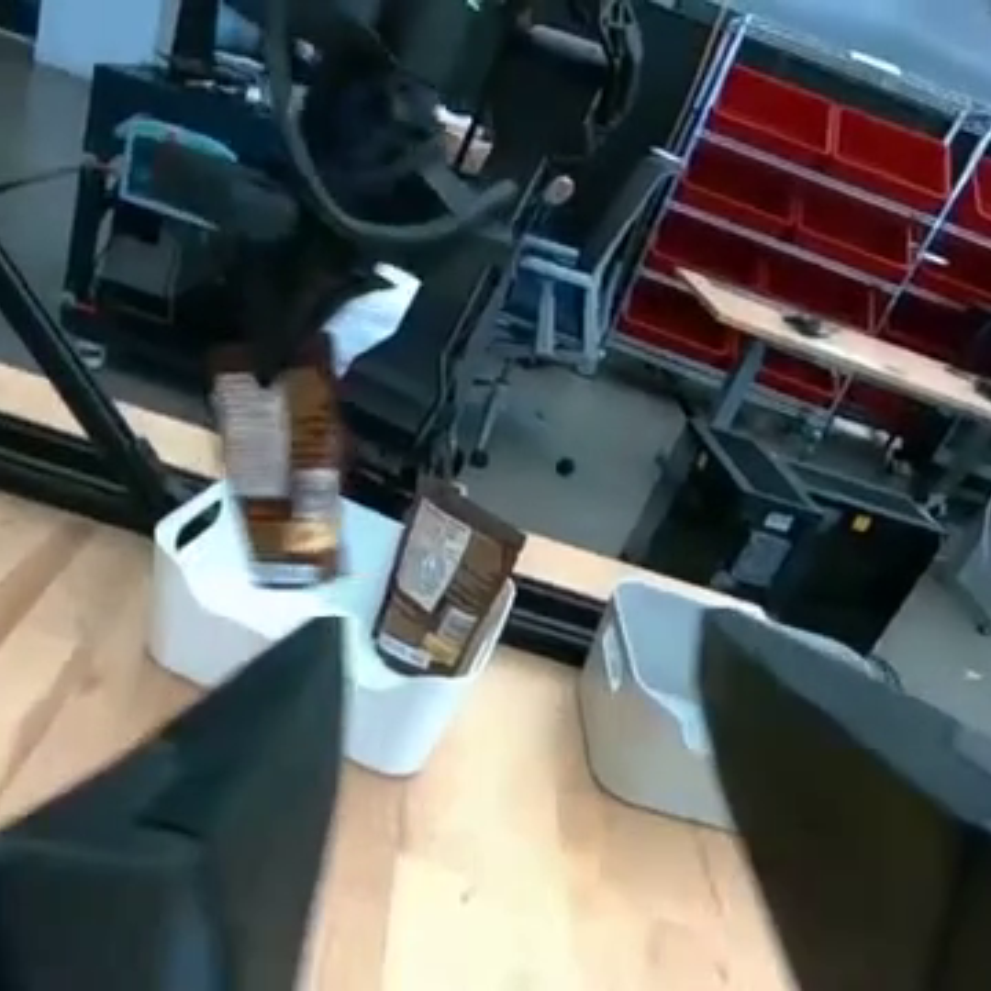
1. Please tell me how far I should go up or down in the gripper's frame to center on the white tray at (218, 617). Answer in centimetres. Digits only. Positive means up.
-16.5
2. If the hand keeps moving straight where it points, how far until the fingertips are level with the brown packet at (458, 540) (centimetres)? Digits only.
40.7
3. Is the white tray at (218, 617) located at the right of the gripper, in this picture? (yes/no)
No.
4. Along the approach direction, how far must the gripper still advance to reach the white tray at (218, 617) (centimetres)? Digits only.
31.8
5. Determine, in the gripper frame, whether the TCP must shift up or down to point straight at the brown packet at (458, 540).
down
